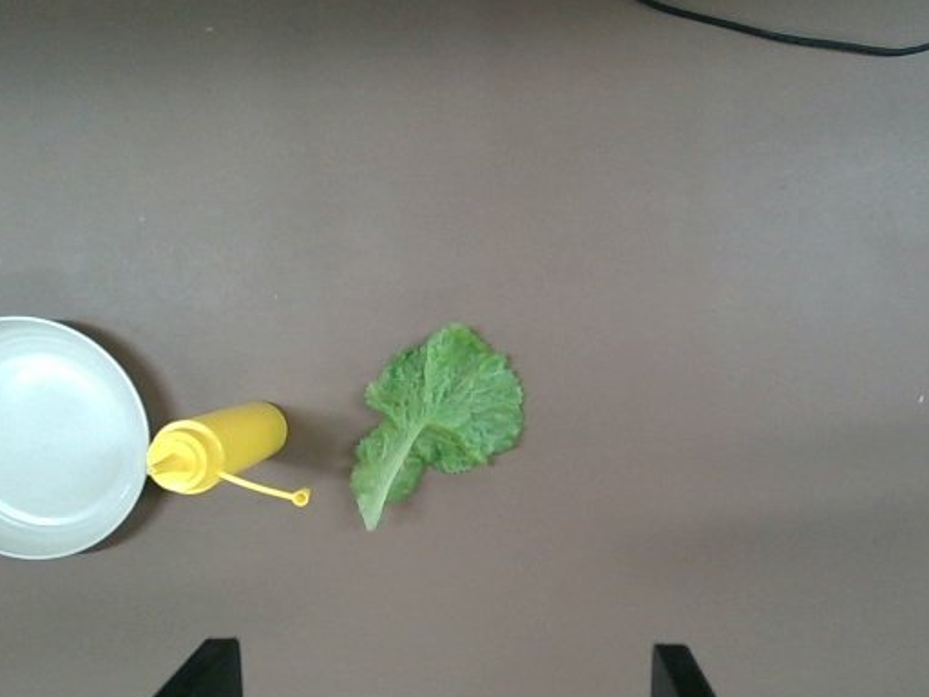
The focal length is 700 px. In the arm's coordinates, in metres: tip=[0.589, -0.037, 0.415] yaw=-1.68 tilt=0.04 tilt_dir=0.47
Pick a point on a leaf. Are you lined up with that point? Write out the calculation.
Leaf: pixel (448, 397)
Where the gripper would land: (492, 437)
Gap right in the image ≈ -0.034 m
Gap up in the image ≈ 0.034 m
Image right, in the arm's axes = (cos(yaw), sin(yaw)) = (cos(-1.68), sin(-1.68)) = (-0.109, -0.994)
Image up, in the arm's axes = (-sin(yaw), cos(yaw)) = (0.994, -0.109)
Move = gap right × image right + gap up × image up = -0.034 × (-0.109, -0.994) + 0.034 × (0.994, -0.109) = (0.038, 0.030) m
Goal = tip + move = (0.589, -0.037) + (0.038, 0.030) = (0.627, -0.007) m
Length of the move = √(0.038² + 0.030²) = 0.048 m
Lined up (within 0.02 m)? 0.048 ≥ 0.02, so no
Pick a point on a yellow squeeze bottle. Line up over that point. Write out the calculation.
Yellow squeeze bottle: pixel (201, 451)
Where the gripper would land: (492, 437)
Gap right in the image ≈ -0.177 m
Gap up in the image ≈ 0.012 m
Image right, in the arm's axes = (cos(yaw), sin(yaw)) = (cos(-1.68), sin(-1.68)) = (-0.109, -0.994)
Image up, in the arm's axes = (-sin(yaw), cos(yaw)) = (0.994, -0.109)
Move = gap right × image right + gap up × image up = -0.177 × (-0.109, -0.994) + 0.012 × (0.994, -0.109) = (0.031, 0.175) m
Goal = tip + move = (0.589, -0.037) + (0.031, 0.175) = (0.620, 0.138) m
Length of the move = √(0.031² + 0.175²) = 0.178 m
Lined up before moving (within 0.02 m)? 0.178 ≥ 0.02, so no
